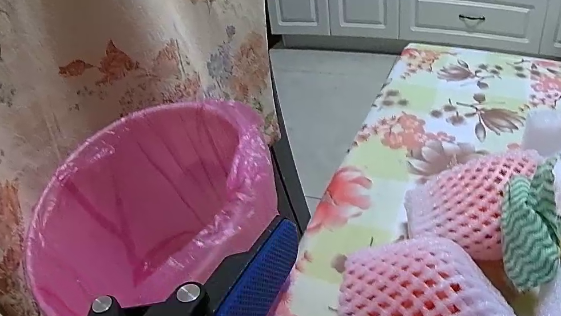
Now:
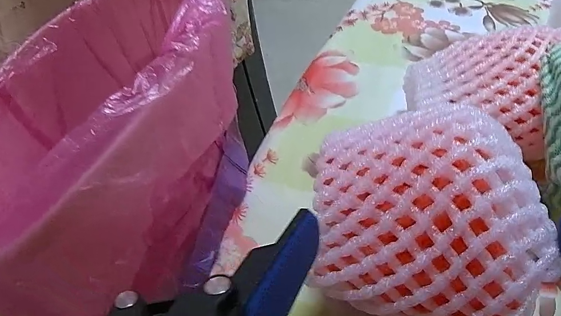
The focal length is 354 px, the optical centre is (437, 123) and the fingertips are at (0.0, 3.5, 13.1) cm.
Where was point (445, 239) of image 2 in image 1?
out of view
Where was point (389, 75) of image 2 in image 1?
[396, 189]
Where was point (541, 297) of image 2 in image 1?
out of view
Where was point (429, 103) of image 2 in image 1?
[420, 229]
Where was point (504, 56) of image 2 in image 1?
[476, 187]
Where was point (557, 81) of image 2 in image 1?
[511, 210]
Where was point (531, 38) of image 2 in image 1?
[499, 167]
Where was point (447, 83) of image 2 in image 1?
[434, 211]
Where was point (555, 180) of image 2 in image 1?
[509, 277]
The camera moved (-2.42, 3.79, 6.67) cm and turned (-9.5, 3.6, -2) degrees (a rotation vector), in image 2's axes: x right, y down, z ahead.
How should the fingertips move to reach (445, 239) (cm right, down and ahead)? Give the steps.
Match in image 1: out of view, so can't triangulate
Depth by eye ≈ 10.0 cm
Right of the camera = (x - centre x) * depth / focal length = (445 - 437) * 10.0 / 354 = 0.2 cm
Down from the camera = (y - centre y) * depth / focal length = (239 - 123) * 10.0 / 354 = 3.3 cm
Offset = (right, down, depth) - fingertips = (0.2, 3.3, 10.0) - (0.0, 3.5, 13.1) = (0.2, -0.2, -3.1) cm
Would the fingertips close on that exact spot? maybe
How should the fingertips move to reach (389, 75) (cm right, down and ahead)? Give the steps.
Match in image 1: (396, 189)
Lens distortion: small
Corrected for the turn = (396, 189) rotated by (9.5, -3.6, 2) degrees = (373, 128)
Shift in y = 128 - 75 = 53 px
Pixels from centre = 128 - 123 = 5 px
Depth = (focal length * move down - pixels from centre * move ahead) / shift = (354 * 3.79 - 5 * 6.67) / 53 = (1341.66 - 33.35) / 53 = 1308.31 / 53 = 24.7 cm
Right of the camera = (x - centre x) * depth / focal length = (389 - 437) * 24.7 / 354 = -3.3 cm
Down from the camera = (y - centre y) * depth / focal length = (75 - 123) * 24.7 / 354 = -3.3 cm
Offset = (right, down, depth) - fingertips = (-3.3, -3.3, 24.7) - (0.0, 3.5, 13.1) = (-3.3, -6.8, 11.6) cm
Would the fingertips close on that exact spot? no
